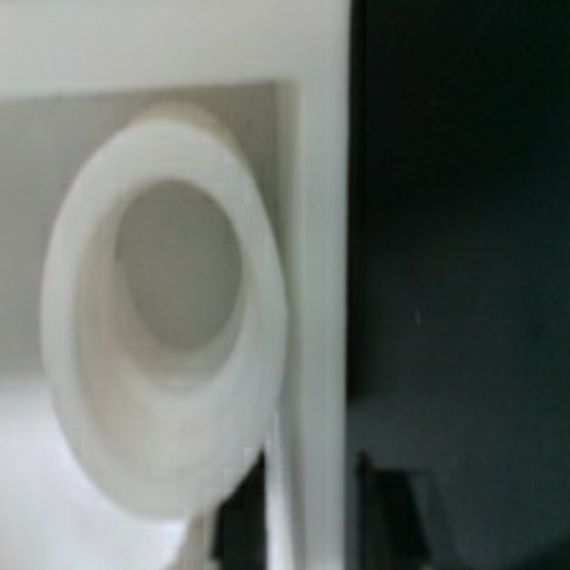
Quick one: how much further out is the point at (492, 510) than the point at (44, 408)?
Answer:
25 mm
Does the point at (194, 326) sit beyond the 60 mm mark from the camera?
[1] No [2] Yes
Answer:
2
Which is nearest the camera out of the point at (474, 283) and the point at (260, 115)?
[1] the point at (474, 283) [2] the point at (260, 115)
Answer:
2
